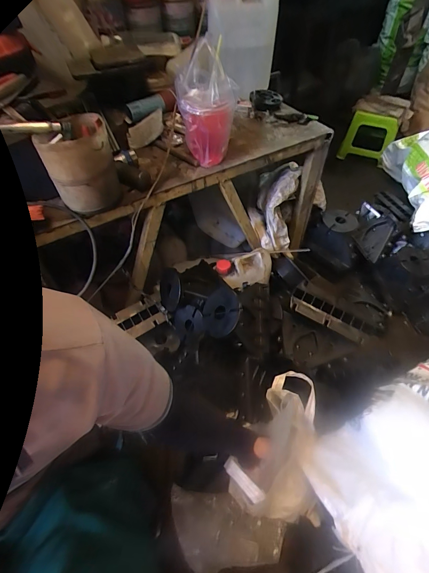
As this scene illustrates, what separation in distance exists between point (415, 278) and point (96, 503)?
3.582 feet

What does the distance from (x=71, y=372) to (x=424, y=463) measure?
0.667m

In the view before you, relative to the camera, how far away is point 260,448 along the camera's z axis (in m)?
0.627

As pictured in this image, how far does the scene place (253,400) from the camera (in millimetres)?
742

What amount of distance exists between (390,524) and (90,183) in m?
0.814

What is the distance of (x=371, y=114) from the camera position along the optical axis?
1.731 m

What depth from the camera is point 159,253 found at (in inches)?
40.65

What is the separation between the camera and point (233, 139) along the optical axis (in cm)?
84.0

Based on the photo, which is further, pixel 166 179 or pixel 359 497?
pixel 166 179

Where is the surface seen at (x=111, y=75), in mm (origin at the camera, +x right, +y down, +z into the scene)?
(-278, -569, 832)

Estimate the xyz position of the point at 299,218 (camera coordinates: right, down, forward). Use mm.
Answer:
(300, -241, 1095)

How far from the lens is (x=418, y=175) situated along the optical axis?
1.258m

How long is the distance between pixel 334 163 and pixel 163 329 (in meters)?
1.607

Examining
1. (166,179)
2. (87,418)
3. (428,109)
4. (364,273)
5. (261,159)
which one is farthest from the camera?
(428,109)

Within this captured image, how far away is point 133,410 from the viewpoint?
0.347 metres

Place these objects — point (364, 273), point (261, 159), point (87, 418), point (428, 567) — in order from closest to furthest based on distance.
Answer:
point (87, 418), point (428, 567), point (261, 159), point (364, 273)

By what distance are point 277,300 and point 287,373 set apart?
0.210 m

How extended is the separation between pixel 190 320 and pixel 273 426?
0.340 meters

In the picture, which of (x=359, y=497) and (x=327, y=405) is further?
(x=327, y=405)

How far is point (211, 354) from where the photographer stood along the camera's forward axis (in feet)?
2.561

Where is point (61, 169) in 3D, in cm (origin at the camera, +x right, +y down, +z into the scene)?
(-27.5, -20.9, 55.3)

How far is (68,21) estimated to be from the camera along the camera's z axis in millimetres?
895

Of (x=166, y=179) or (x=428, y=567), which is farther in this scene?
(x=166, y=179)
